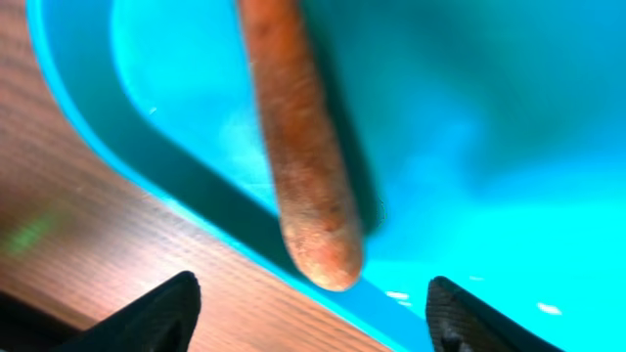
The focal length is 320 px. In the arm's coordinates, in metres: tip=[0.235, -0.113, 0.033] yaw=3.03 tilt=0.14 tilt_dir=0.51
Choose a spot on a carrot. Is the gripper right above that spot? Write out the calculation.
Carrot: pixel (320, 221)
Going straight down, the gripper lands at: (317, 244)
Offset right in the image: about 0.001 m
Offset up in the image: about 0.008 m
Image right, in the arm's axes = (cos(yaw), sin(yaw)) = (cos(3.03), sin(3.03)) = (-0.994, 0.111)
Image up, in the arm's axes = (-sin(yaw), cos(yaw)) = (-0.111, -0.994)
Move = offset right * image right + offset up * image up = 0.001 * (-0.994, 0.111) + 0.008 * (-0.111, -0.994) = (-0.002, -0.008) m
Target = tip + move = (0.235, -0.113) + (-0.002, -0.008) = (0.233, -0.121) m
Distance to move = sqrt((-0.002)^2 + (-0.008)^2) = 0.008 m
Lined up (within 0.02 m)? 0.008 < 0.02, so yes
